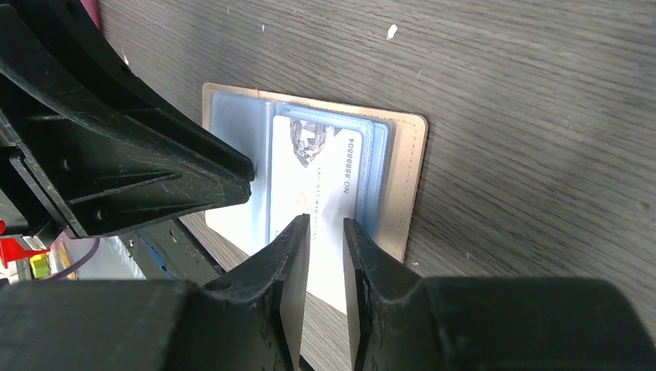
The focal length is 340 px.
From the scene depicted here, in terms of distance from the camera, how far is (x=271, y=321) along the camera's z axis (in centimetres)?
6.7

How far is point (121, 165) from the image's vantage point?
157 mm

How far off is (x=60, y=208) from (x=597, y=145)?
210 millimetres

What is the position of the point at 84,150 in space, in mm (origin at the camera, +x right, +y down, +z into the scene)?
(-111, -17, 150)

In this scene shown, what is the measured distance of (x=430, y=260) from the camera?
0.139 m

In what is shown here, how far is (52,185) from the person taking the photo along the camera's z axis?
0.143 m

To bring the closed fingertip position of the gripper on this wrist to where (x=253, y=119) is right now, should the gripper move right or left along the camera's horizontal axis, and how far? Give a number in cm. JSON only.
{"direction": "left", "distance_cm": 3.9}

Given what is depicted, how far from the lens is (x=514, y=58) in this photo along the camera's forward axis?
0.351 feet

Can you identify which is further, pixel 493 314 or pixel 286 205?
pixel 286 205

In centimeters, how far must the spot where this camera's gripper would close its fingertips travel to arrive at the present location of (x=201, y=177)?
6.7

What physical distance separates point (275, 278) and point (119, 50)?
331 millimetres

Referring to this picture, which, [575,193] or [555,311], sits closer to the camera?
[555,311]

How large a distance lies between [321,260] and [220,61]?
0.459 ft

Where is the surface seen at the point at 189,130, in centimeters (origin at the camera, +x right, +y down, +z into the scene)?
(-7.2, -2.9, 17.2)

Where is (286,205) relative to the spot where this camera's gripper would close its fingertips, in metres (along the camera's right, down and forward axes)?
(-0.020, -0.007, 0.028)

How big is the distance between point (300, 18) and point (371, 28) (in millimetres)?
43

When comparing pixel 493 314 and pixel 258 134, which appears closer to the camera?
pixel 493 314

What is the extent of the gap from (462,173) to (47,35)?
181 millimetres

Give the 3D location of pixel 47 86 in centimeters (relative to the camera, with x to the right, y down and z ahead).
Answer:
(-10.7, -3.8, 12.5)

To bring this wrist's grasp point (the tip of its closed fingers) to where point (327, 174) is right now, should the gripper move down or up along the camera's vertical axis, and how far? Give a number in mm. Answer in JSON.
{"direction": "up", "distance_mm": 23}

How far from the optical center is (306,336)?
0.664 feet

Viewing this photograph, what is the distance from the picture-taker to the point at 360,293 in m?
0.081

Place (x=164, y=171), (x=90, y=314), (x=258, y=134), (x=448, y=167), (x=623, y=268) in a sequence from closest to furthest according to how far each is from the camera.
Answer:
(x=90, y=314)
(x=623, y=268)
(x=448, y=167)
(x=164, y=171)
(x=258, y=134)

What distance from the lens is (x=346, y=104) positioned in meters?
0.152

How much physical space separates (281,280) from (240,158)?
0.391ft

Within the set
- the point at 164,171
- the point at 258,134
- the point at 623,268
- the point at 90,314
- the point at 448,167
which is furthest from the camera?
the point at 258,134

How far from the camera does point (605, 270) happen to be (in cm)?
10.1
